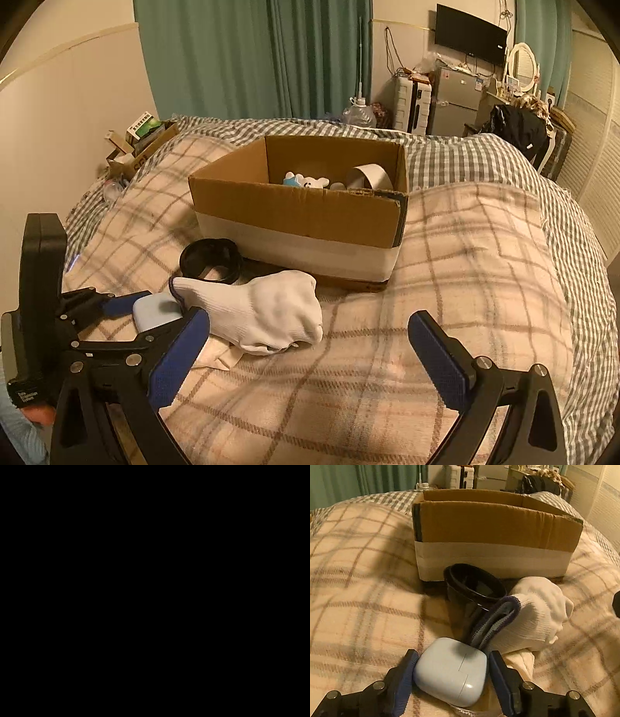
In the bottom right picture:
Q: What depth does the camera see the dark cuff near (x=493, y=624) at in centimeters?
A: Approx. 10.7 cm
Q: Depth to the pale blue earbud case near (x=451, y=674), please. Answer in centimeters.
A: Approx. 8.7 cm
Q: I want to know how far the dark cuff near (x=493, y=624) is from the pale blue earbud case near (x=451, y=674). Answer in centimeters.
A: Approx. 4.3 cm
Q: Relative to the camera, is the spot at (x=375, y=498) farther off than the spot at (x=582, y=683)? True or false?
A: True
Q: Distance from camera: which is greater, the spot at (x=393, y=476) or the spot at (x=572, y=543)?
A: The spot at (x=393, y=476)
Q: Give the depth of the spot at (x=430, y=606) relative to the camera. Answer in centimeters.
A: Approx. 15.4 cm
